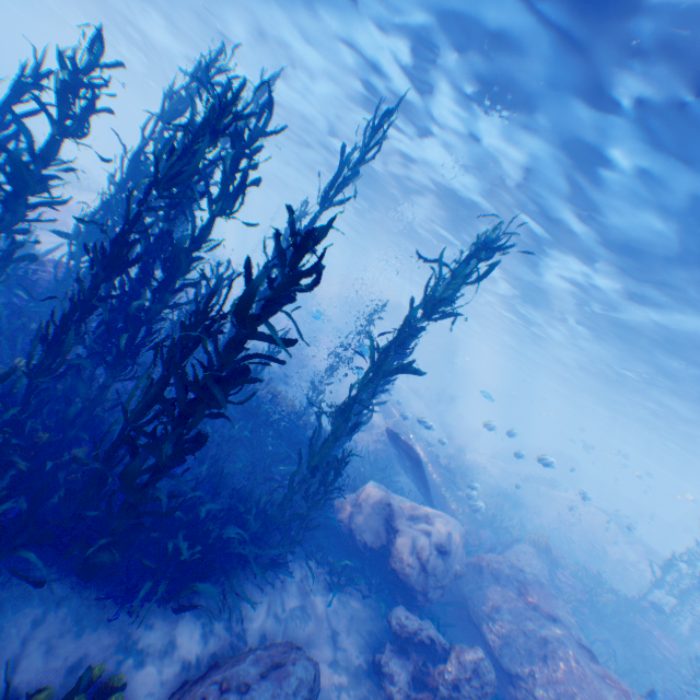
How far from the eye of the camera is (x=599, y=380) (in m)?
31.5

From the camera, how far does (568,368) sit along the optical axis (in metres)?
34.8

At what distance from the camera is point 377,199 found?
2530 cm

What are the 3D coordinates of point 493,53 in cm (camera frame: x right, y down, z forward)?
(381, -786, 927)

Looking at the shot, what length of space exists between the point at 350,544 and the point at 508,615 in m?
4.16

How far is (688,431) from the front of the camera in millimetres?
28656

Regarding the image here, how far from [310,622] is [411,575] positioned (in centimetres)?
239

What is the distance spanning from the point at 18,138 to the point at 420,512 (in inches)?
456

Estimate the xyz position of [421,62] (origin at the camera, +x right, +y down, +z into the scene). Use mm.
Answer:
(2279, -9132, 11133)

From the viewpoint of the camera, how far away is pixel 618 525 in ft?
87.4

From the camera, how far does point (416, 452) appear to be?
10.8 m

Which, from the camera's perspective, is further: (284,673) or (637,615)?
(637,615)

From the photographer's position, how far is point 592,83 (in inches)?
330

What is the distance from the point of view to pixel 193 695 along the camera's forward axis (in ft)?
13.9

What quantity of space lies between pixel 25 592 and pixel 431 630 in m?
6.77

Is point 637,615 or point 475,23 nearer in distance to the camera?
point 475,23

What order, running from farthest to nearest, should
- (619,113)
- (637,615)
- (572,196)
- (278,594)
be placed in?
(637,615) > (572,196) > (619,113) > (278,594)

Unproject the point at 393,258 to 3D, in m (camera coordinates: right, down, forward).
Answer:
(4.95, -10.45, 40.06)

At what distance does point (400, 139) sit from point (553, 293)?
41.2 feet

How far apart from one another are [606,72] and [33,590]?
45.5 feet

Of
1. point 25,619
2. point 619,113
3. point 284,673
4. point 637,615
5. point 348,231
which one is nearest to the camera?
point 25,619

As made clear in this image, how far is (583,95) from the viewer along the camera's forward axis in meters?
8.78

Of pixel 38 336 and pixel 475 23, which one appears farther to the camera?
pixel 475 23
